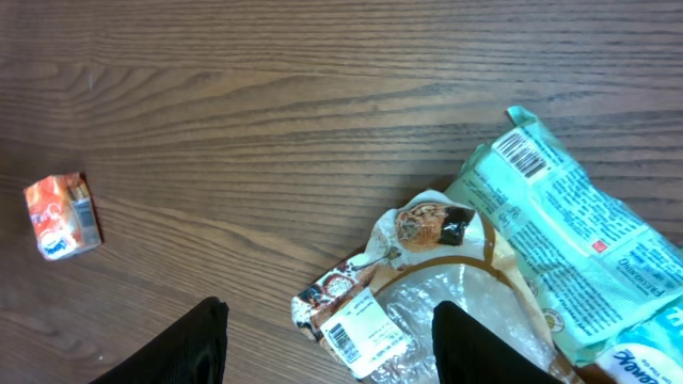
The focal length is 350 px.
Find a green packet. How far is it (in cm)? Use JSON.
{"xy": [601, 266], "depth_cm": 16.6}
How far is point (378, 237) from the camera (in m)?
0.202
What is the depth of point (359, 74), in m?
0.230
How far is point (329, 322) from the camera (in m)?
0.220
